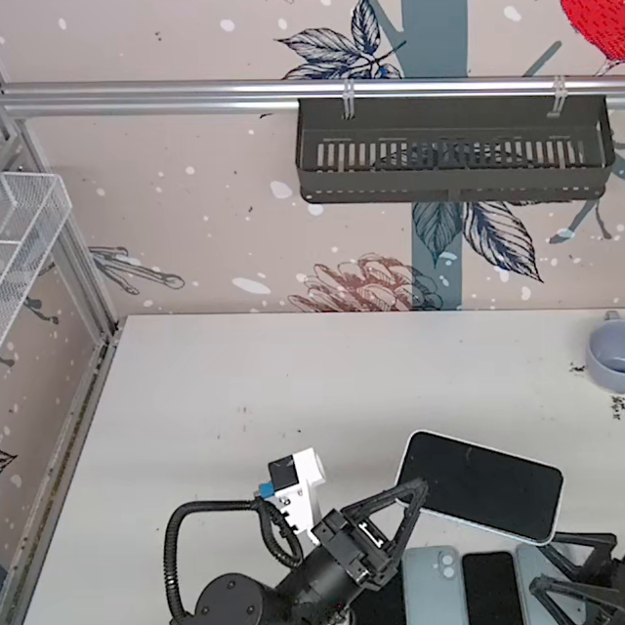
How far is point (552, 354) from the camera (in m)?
1.190
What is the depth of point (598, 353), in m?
1.130
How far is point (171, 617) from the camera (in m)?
0.552
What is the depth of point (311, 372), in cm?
117.6
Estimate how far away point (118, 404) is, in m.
1.150
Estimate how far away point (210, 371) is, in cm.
117.8
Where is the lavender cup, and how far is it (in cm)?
(624, 355), 114.6 cm
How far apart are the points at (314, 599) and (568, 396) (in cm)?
65.9
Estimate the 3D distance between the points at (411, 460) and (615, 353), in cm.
59.9
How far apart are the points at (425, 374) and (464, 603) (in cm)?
40.2
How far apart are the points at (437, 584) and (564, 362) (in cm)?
45.6
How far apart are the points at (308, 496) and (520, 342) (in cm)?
65.6
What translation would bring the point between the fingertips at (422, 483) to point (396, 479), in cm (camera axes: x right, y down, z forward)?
-2.4, -0.4, 0.0
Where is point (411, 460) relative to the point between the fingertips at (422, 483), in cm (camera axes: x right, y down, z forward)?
-1.0, -2.1, 0.4
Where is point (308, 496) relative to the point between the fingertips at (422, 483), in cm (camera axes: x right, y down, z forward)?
-10.5, 1.0, -1.0
